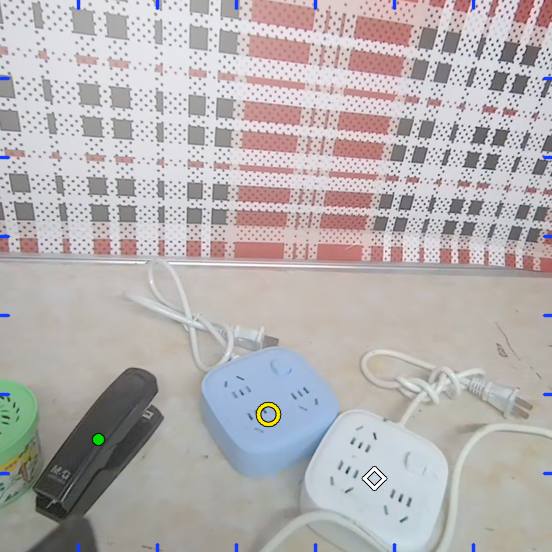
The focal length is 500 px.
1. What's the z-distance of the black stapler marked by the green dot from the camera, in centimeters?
33.9 cm
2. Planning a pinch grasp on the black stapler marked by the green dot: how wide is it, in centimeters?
4.9 cm
